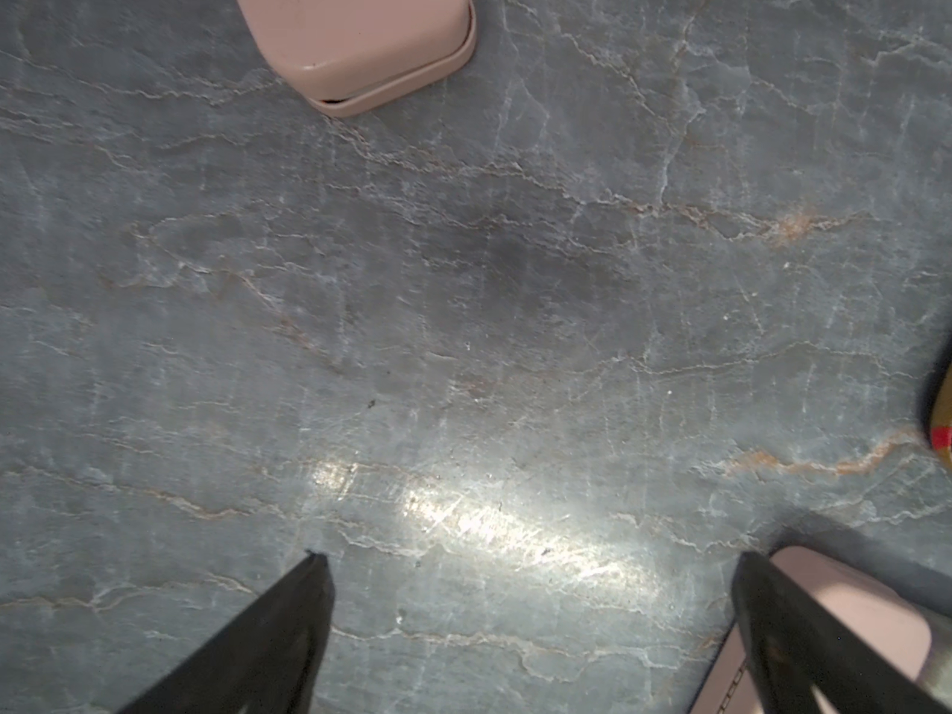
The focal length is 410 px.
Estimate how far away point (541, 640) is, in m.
0.187
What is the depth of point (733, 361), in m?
0.182
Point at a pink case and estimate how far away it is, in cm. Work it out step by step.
Location: (356, 46)
Endpoints: (261, 53), (472, 53)
Apparent size = 472 − 261 = 211 px
Physical size ≈ 6.7 cm
Depth = focal length × physical size / apparent size = 410 × 6.7 / 211 = 13.0 cm
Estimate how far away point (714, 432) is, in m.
0.185
